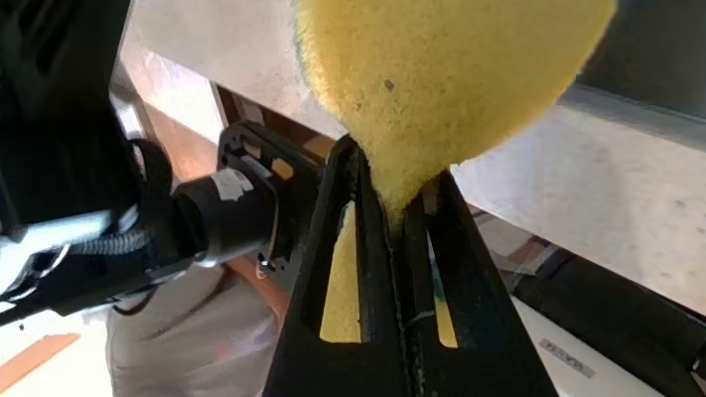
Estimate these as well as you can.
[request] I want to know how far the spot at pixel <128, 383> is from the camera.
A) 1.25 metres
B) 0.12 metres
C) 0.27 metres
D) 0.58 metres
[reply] A)
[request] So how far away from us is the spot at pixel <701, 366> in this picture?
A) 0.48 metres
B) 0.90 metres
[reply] A)
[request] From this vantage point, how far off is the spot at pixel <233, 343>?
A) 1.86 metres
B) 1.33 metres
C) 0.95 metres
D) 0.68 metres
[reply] B)
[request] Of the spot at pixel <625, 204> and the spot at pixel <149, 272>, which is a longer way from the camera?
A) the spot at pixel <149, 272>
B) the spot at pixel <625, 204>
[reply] A)
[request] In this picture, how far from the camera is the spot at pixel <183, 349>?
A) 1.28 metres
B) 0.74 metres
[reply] A)
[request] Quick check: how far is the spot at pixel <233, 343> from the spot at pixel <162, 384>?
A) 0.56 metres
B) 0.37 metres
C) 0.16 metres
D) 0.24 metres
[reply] C)
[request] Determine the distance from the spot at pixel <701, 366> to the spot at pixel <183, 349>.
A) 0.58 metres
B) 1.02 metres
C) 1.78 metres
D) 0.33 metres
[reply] B)
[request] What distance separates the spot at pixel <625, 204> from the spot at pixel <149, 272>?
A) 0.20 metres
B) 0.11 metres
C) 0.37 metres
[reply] C)
